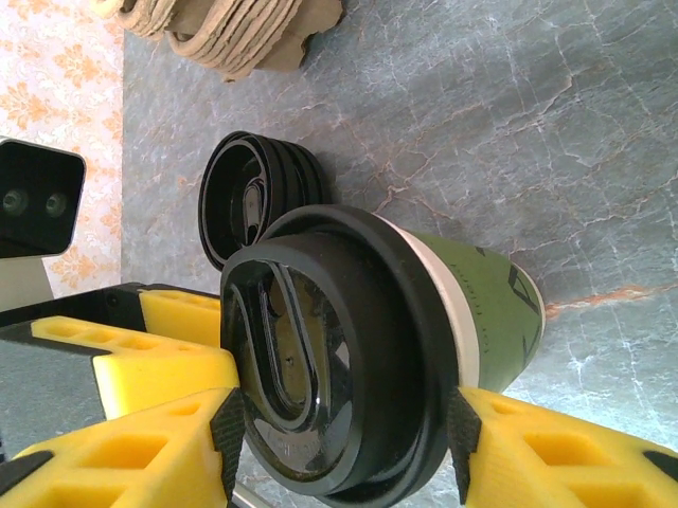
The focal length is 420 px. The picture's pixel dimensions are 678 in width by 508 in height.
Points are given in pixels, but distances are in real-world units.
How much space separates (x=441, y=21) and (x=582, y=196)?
123mm

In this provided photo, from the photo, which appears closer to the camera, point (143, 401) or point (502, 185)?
point (143, 401)

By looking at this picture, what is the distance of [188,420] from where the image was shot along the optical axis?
0.07 metres

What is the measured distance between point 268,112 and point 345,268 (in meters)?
0.26

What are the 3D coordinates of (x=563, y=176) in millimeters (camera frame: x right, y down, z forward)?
(98, -33, 184)

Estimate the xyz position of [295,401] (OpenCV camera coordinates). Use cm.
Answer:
(-1.4, 4.5, 12.2)

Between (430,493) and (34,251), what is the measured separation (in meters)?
0.23

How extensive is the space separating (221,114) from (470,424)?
0.36m

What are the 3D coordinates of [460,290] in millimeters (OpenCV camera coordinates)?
(32, 11, 114)

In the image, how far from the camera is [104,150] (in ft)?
2.00

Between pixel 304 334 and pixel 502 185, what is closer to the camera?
pixel 304 334

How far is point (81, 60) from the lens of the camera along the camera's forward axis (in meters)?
0.58

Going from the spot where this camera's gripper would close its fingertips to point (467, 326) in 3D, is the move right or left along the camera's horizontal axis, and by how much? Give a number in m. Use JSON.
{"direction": "right", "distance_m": 0.032}

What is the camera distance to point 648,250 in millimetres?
162

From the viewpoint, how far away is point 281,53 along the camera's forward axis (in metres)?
0.27

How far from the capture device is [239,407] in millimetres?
93

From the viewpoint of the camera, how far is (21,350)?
11.0cm

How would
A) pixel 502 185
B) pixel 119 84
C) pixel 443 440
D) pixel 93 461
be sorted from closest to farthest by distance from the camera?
pixel 93 461 → pixel 443 440 → pixel 502 185 → pixel 119 84

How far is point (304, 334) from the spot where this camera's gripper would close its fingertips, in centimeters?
2.9

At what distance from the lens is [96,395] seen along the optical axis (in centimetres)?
10.9

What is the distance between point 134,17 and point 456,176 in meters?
0.19

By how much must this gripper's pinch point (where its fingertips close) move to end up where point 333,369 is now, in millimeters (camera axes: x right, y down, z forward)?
(-3, -4, 16)

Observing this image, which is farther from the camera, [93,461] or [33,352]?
[33,352]

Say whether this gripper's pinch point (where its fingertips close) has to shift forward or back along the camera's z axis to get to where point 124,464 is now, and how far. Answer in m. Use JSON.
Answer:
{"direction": "back", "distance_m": 0.022}

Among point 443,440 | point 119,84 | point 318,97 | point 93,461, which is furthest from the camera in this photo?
point 119,84

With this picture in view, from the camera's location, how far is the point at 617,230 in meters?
0.17

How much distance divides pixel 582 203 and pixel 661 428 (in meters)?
0.09
